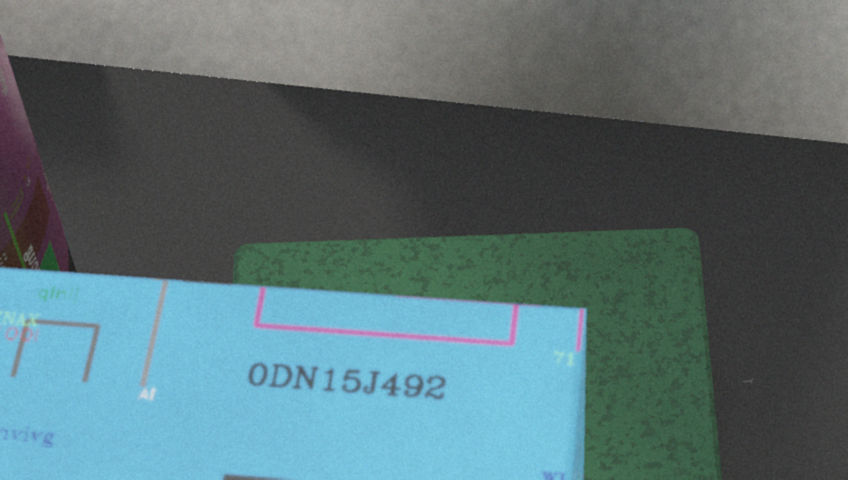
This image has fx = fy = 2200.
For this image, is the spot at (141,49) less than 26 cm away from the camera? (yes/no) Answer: no
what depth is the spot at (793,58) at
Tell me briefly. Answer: 47.5 cm, roughly.
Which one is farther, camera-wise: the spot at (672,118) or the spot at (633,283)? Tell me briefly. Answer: The spot at (672,118) lies farther out.
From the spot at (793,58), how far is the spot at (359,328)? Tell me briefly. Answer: I'd say 21.8 cm.
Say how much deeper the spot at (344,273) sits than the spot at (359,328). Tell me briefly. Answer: Roughly 15.2 cm farther from the camera.
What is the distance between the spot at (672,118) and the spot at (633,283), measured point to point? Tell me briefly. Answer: Close to 8.0 cm.
